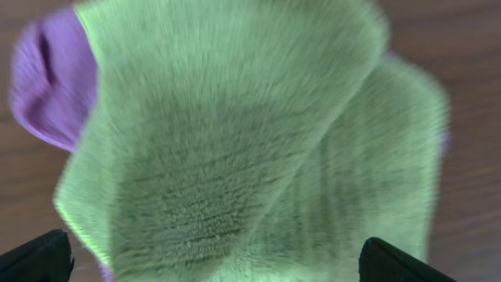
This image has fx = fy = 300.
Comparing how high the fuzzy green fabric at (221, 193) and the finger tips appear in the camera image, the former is higher.
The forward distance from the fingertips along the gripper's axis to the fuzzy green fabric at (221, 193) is 5 centimeters.
